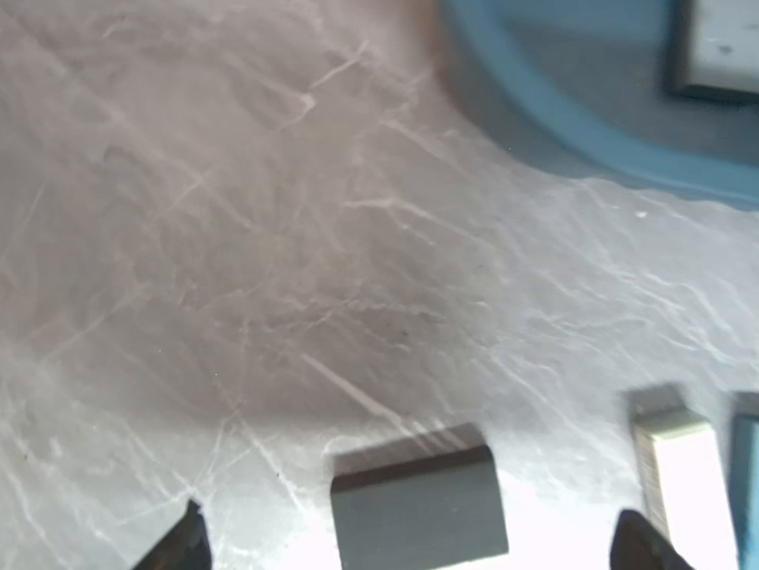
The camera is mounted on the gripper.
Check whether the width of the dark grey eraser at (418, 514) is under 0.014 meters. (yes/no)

no

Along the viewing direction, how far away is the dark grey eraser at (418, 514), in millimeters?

approximately 140 millimeters

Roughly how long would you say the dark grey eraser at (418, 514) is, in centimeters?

approximately 4.5 centimeters

